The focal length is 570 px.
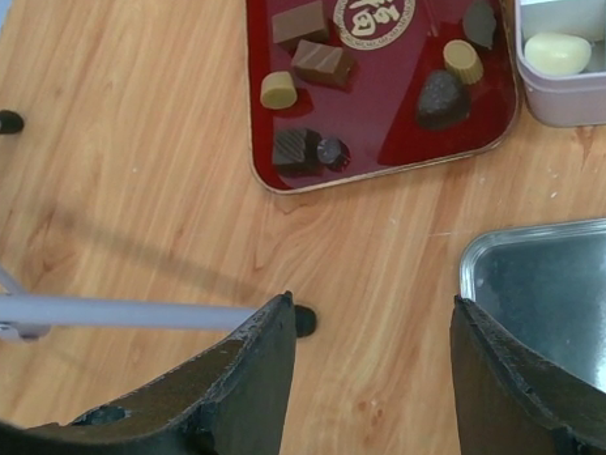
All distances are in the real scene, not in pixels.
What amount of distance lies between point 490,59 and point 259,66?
15.8 cm

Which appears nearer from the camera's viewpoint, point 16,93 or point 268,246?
point 268,246

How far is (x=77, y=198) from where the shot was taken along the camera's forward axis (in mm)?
451

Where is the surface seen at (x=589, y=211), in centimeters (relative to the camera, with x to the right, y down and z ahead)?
(15.2, -0.9, 28.3)

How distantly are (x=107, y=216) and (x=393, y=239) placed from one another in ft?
0.725

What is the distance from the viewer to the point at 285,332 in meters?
0.128

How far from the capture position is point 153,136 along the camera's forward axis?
0.431 m

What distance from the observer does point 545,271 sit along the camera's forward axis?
285 mm

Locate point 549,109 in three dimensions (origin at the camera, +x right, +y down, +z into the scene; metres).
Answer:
(0.128, -0.062, 0.281)

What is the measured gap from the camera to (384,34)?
35.9 centimetres

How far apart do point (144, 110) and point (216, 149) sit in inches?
2.99

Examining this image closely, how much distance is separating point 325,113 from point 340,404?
0.181 metres

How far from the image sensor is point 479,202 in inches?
12.26

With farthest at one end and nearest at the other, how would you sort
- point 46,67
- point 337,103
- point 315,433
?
point 46,67
point 337,103
point 315,433

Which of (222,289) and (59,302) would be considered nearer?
(59,302)

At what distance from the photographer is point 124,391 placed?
0.394 meters

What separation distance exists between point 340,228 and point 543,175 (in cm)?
12.3

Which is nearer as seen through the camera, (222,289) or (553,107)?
(553,107)

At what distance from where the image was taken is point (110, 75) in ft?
1.525

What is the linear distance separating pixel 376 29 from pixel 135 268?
231 millimetres

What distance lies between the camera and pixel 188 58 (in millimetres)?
433

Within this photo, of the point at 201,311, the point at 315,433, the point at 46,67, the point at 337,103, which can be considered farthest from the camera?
the point at 46,67

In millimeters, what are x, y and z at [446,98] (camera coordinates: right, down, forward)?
(81, -73, 314)
